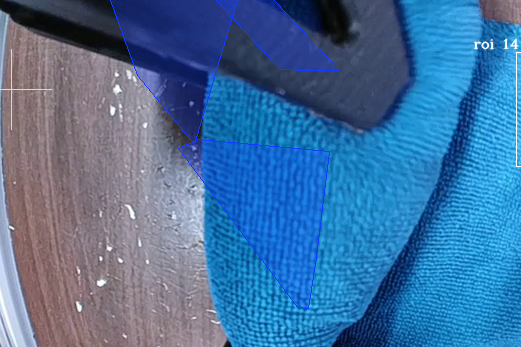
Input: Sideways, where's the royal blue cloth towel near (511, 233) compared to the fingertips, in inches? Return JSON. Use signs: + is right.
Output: {"right_in": 2.5}
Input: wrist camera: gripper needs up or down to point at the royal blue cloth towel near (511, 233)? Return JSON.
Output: {"estimate": "up"}
